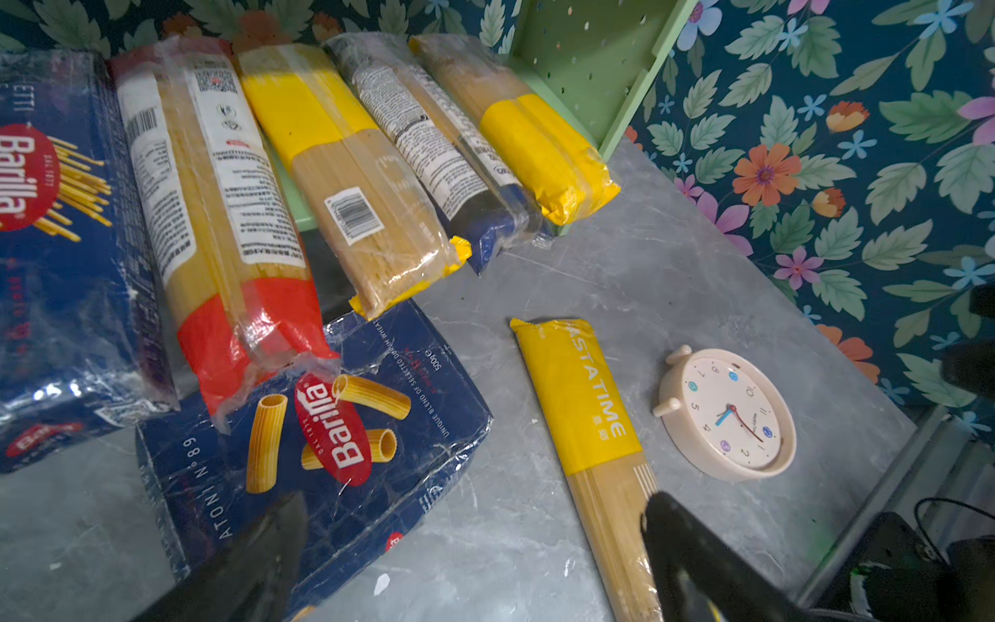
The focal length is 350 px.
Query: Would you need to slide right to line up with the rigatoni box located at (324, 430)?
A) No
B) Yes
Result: A
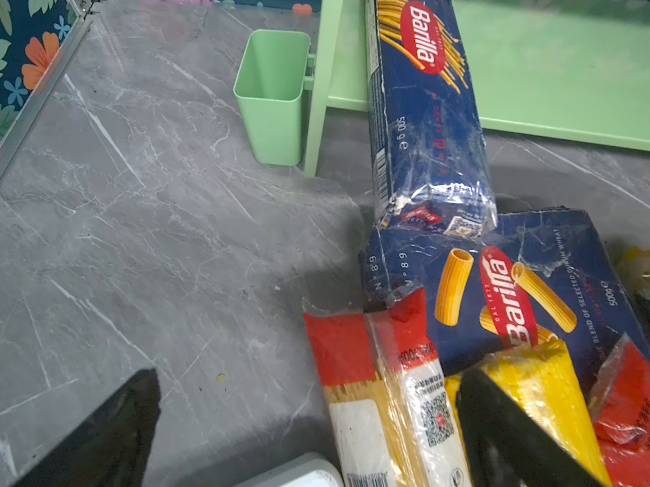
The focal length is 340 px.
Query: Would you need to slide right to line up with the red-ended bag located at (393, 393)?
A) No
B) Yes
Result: B
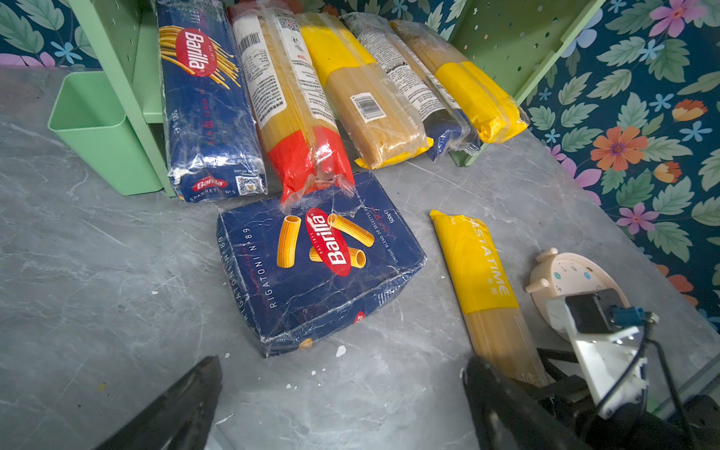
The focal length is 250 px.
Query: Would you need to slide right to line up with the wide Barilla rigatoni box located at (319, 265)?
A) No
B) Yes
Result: A
